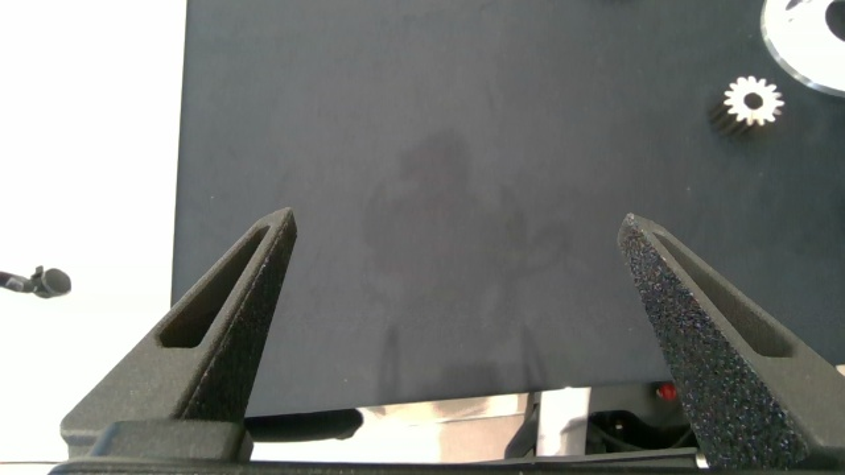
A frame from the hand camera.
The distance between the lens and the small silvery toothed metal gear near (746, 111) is 0.330m.
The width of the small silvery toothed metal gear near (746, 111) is 0.040m.
